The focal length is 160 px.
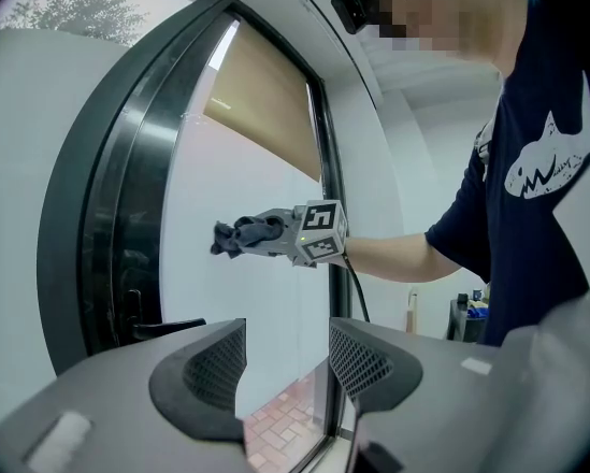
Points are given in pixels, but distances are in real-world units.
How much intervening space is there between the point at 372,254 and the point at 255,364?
405mm

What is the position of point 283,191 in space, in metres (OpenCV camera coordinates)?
(-0.039, -0.151, 0.537)

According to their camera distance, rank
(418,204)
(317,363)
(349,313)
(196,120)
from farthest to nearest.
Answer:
1. (418,204)
2. (349,313)
3. (317,363)
4. (196,120)

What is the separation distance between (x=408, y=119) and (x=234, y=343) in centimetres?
171.7

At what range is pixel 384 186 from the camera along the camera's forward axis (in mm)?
722

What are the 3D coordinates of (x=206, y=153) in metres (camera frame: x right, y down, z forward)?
(-0.206, -0.202, 0.334)

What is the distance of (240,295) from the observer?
0.361 metres

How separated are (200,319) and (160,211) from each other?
0.678 feet

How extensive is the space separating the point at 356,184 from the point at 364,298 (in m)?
0.563

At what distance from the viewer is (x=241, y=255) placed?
0.380 metres

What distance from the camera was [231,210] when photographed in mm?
376

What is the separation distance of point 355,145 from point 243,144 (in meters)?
0.659

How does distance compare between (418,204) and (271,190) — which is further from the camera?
(418,204)

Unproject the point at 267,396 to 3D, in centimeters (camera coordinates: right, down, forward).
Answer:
(-7.7, 48.1, 35.7)

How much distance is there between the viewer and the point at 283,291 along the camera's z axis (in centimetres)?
47.7

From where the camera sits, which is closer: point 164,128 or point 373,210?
point 164,128

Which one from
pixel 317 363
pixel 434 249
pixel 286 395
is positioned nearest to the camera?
pixel 434 249

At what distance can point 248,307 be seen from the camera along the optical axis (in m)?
0.374

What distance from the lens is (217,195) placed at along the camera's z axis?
350 mm

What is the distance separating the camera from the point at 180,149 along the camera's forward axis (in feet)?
0.924

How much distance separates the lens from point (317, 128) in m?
0.833

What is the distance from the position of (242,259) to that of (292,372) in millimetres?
443

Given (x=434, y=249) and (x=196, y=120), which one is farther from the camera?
(x=196, y=120)
